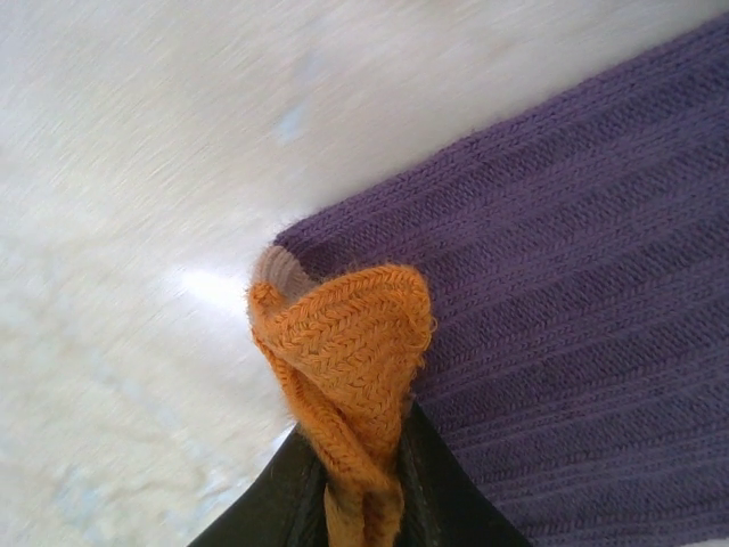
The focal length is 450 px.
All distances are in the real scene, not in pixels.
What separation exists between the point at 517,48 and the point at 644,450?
0.08 m

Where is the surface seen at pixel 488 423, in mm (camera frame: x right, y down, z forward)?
(27, 33, 96)

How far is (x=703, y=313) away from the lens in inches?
3.24

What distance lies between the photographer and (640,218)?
82mm

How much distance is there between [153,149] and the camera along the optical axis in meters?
0.10

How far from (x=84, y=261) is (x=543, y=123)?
115 millimetres

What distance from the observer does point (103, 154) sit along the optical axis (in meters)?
0.11

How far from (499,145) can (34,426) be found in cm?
15.2

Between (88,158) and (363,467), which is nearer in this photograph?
(363,467)

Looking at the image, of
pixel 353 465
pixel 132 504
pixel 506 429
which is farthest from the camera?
pixel 132 504

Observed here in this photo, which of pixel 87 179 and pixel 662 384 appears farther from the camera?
pixel 87 179

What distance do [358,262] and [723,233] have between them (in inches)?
2.67

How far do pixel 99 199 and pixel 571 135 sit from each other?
10.9 cm

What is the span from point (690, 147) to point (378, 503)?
83 millimetres

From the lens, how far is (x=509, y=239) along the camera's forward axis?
8.8 centimetres

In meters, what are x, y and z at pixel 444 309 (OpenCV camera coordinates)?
(0.017, 0.008, 0.094)

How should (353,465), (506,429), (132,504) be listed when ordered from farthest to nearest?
(132,504)
(506,429)
(353,465)

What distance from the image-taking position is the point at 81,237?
115 mm

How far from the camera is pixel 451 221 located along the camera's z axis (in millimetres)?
91

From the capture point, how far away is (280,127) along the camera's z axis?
0.10 metres

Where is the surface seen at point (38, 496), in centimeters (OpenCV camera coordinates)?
(-10.2, 7.1, 14.0)

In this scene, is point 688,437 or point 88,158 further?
point 88,158

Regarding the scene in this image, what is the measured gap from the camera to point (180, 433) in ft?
0.40
